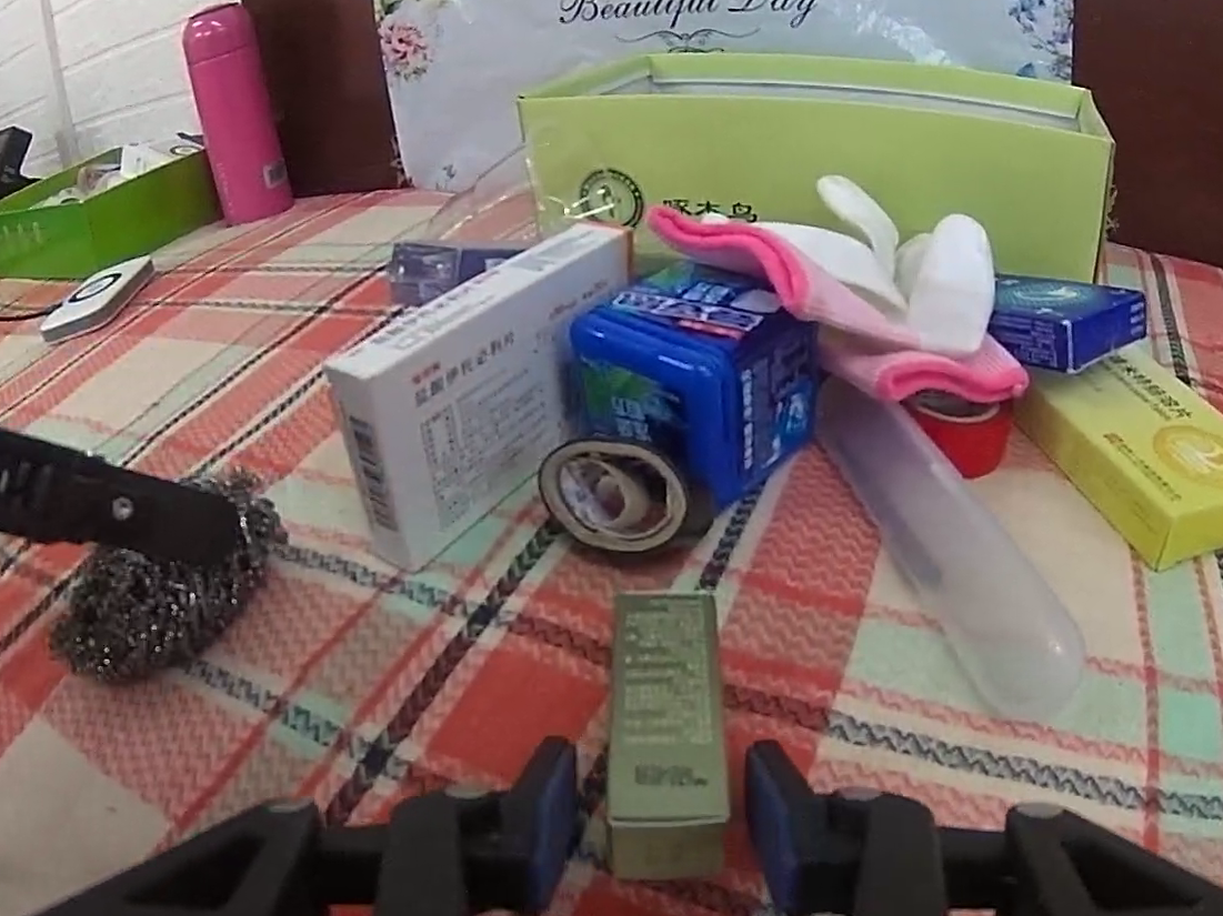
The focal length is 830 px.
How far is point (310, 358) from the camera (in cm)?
35.2
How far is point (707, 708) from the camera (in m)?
0.14
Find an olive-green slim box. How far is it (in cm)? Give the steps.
Position in the image: (665, 727)
Endpoints: (607, 733), (725, 738)
Span in the image = sqrt((725 - 607)^2 + (738 - 733)^2) = 118 px
Physical span ≈ 2.0 cm
Distance = focal length * physical span / span in the image = 830 * 2.0 / 118 = 14.1 cm
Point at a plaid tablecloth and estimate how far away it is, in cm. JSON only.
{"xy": [1212, 704], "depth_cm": 17.5}
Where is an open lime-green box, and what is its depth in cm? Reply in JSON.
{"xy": [823, 158], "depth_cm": 32.4}
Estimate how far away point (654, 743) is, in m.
0.14
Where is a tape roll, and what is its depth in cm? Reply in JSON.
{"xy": [614, 491], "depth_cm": 23.0}
